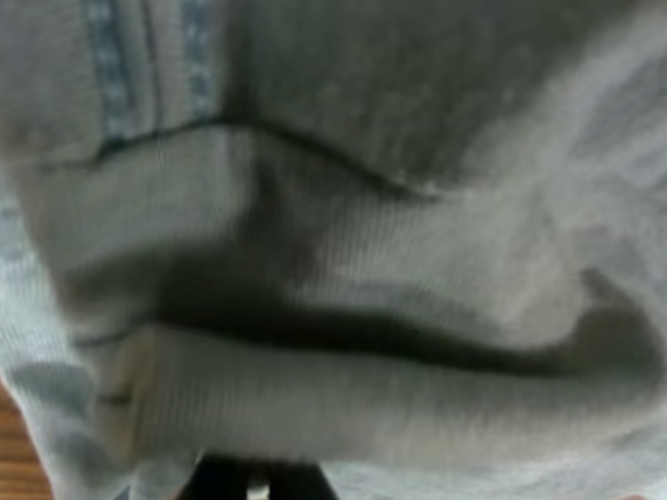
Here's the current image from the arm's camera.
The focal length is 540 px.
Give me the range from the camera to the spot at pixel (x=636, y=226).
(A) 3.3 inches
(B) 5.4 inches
(A)

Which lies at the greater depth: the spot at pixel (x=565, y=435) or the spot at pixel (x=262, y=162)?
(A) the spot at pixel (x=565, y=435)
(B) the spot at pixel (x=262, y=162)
(A)

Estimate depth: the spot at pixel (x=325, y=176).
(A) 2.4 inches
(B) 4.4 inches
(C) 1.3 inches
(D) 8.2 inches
(A)

